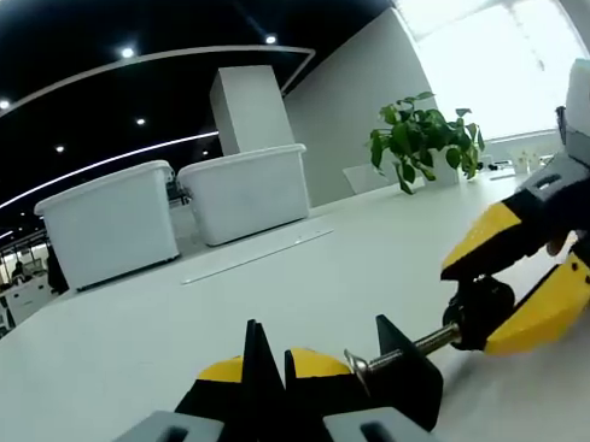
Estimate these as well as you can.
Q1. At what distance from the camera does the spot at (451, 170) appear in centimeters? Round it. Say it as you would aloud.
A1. Sixty-nine centimetres

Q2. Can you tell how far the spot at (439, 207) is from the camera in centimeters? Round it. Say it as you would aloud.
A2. Forty-six centimetres

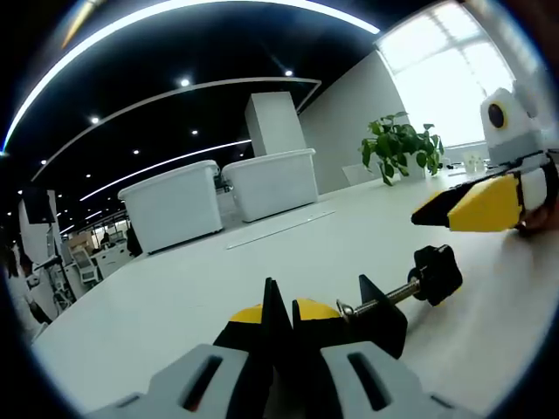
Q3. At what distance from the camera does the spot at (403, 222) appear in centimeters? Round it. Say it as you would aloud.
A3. Twenty-six centimetres

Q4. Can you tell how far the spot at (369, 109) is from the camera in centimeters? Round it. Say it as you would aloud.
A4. Two hundred thirty-eight centimetres

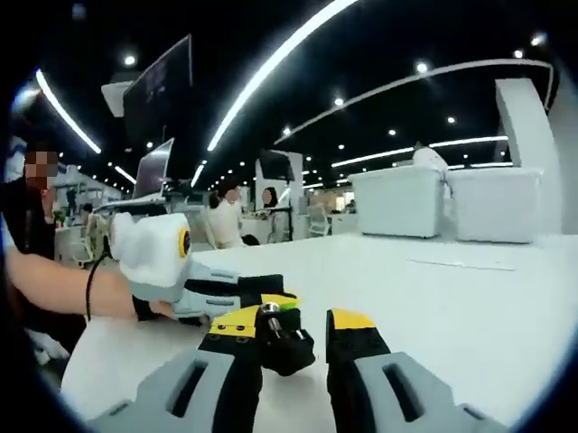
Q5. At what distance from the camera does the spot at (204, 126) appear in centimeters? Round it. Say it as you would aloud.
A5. Three hundred twenty-seven centimetres

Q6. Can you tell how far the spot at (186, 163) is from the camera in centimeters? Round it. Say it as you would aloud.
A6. Four hundred fifty-two centimetres

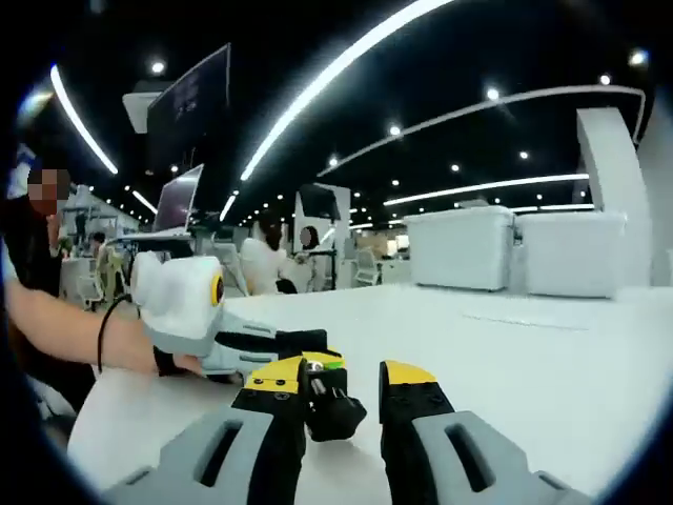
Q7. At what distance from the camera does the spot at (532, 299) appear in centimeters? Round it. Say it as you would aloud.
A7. Forty-four centimetres

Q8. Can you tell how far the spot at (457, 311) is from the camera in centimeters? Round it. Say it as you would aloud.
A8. Forty-two centimetres

